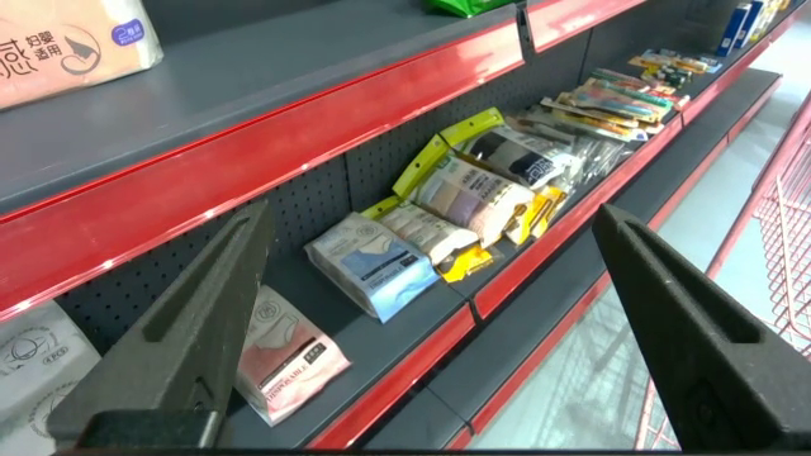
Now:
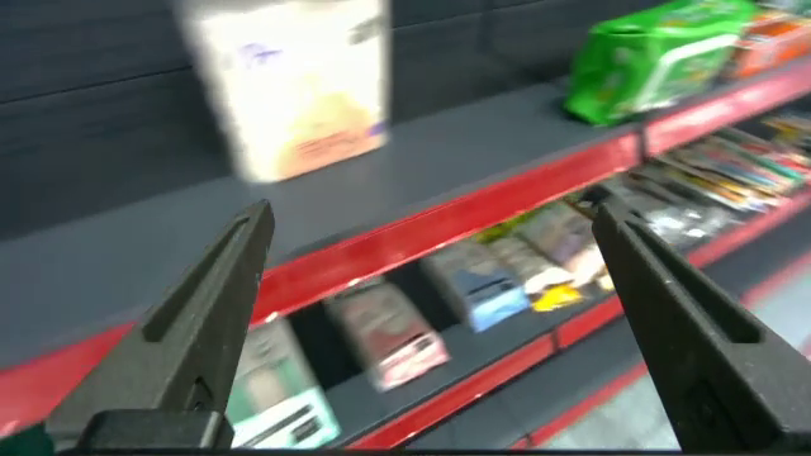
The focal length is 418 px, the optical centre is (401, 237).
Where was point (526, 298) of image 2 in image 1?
[434, 270]
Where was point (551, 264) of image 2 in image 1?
[455, 226]
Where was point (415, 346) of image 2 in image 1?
[305, 357]
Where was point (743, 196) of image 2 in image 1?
[627, 128]
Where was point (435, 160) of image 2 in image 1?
[238, 70]
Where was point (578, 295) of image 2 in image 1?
[489, 256]
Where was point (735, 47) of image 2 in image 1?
out of view
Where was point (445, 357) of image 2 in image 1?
[345, 363]
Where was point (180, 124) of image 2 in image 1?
out of view
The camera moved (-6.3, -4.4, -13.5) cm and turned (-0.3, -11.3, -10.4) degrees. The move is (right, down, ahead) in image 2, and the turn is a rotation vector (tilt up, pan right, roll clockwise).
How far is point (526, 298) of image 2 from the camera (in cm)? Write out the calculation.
Same point in image 1: (434, 270)
Lens distortion: small
Without the rotation = (434, 270) rotated by (0.3, 11.3, 10.4) degrees = (512, 282)
Disparity in y = 282 − 298 = -16 px
Pixels from centre = 282 − 237 = 45 px
Depth = (focal length × move down − pixels from centre × move ahead) ÷ disparity = (418 × (-4.4) − 45 × (-13.5)) ÷ (-16) = (-1839.2 − (-607.5)) ÷ (-16) = -1231.7 ÷ (-16) = 77.0 cm
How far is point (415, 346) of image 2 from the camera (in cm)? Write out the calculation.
Same point in image 1: (305, 357)
Lens distortion: small
Without the rotation = (305, 357) rotated by (0.3, 11.3, 10.4) degrees = (370, 340)
Disparity in x = 370 − 415 = -45 px
Pixels from centre = 370 − 401 = -31 px
Depth = (focal length × move right − pixels from centre × move ahead) ÷ disparity = (418 × (-6.3) − (-31) × (-13.5)) ÷ (-45) = (-2633.4 − 418.5) ÷ (-45) = -3051.9 ÷ (-45) = 67.8 cm
